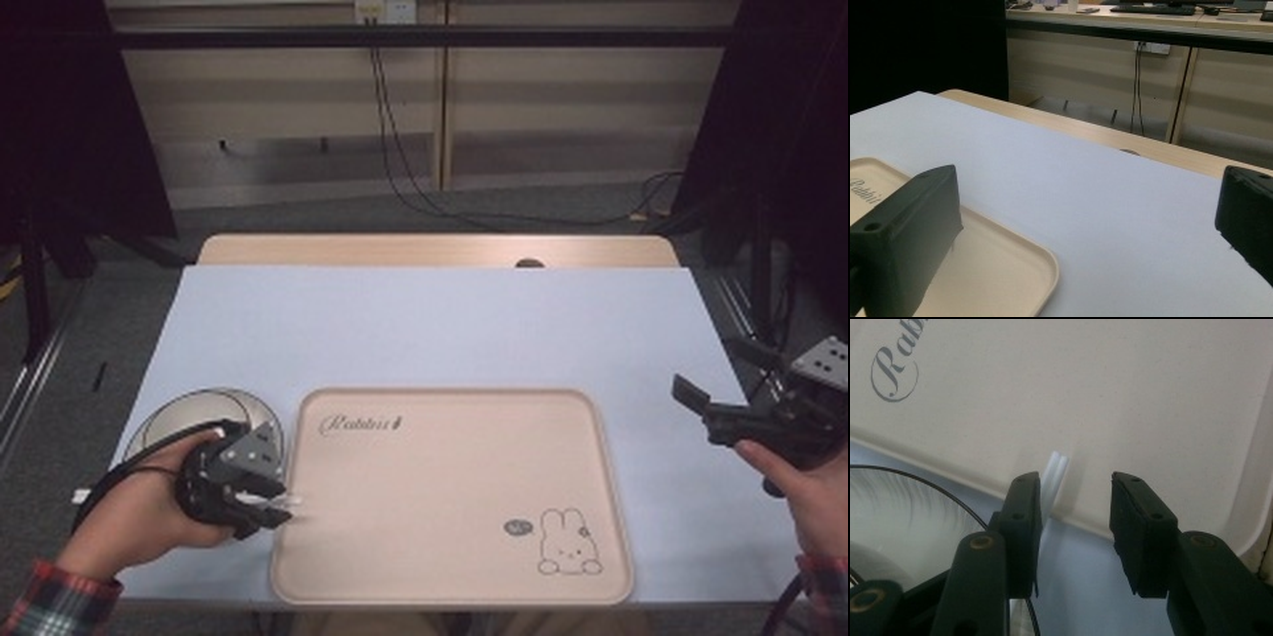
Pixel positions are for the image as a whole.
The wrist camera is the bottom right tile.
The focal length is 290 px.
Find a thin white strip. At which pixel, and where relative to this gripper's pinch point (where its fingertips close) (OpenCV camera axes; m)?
[1057,478], offset (-0.007, -0.007, 0.040)

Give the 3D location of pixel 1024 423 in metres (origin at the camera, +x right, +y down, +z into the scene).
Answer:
(-0.021, -0.030, 0.162)

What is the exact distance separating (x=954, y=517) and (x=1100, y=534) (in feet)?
0.235

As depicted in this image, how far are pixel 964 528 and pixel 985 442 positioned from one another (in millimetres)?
51

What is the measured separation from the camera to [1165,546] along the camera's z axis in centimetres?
7.5

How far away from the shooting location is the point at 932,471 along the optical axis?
0.147 metres

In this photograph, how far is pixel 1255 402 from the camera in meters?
0.165

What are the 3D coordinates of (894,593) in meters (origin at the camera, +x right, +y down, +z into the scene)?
(-0.033, 0.023, 0.055)

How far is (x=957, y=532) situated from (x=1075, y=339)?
128 mm

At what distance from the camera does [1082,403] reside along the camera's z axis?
0.164m

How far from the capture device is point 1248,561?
15.0cm

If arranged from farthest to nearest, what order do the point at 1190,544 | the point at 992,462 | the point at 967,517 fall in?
the point at 992,462
the point at 967,517
the point at 1190,544

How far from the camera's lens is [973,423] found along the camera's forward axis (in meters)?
0.161

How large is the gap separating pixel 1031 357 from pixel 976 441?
0.195ft

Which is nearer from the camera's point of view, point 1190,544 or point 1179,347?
point 1190,544

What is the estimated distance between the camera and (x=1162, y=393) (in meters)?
0.166

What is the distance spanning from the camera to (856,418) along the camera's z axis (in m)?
0.161
